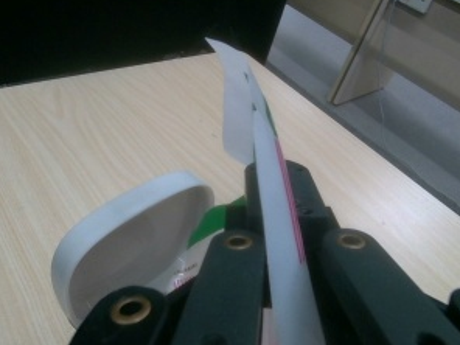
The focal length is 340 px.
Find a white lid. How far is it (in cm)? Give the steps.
Position in the image: (126, 241)
Endpoints: (54, 287), (210, 193)
Size in the image = sqrt((210 - 54)**2 + (287 - 193)**2) = 182 px
True size ~ 6.9 cm
Depth = focal length * true size / size in the image = 340 * 6.9 / 182 = 12.9 cm
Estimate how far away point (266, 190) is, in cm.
9.0
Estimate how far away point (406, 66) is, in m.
1.543
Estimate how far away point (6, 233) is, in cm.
28.8
